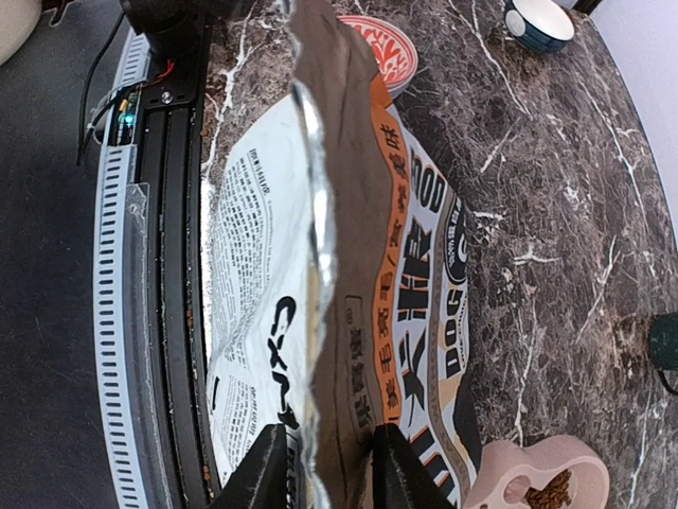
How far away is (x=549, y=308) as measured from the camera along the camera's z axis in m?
0.370

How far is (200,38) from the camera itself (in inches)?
15.70

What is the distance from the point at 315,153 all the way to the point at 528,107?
47.6cm

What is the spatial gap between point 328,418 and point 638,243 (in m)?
0.557

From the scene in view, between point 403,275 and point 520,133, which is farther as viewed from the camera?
point 520,133

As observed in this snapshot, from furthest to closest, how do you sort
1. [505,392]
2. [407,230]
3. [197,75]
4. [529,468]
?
[197,75] → [505,392] → [529,468] → [407,230]

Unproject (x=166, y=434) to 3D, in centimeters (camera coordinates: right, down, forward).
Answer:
(-16.6, 18.3, 31.6)

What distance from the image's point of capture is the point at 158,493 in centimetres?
30.0

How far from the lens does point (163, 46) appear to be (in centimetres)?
35.9

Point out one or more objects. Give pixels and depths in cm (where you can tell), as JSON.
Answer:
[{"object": "bowl", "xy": [509, 467], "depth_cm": 29.0}, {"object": "dish", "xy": [381, 48]}, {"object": "bag", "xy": [413, 287], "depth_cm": 14.8}]

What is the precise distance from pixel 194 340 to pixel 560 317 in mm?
413

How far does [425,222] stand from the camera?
0.520 feet

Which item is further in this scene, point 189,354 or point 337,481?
point 189,354

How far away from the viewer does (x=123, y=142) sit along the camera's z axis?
14.58 inches

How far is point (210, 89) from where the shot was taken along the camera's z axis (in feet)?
1.287

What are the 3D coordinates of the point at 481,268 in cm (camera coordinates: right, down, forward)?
(16.6, 1.5, 37.3)

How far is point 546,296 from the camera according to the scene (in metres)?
0.373

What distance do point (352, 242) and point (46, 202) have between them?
0.443 metres
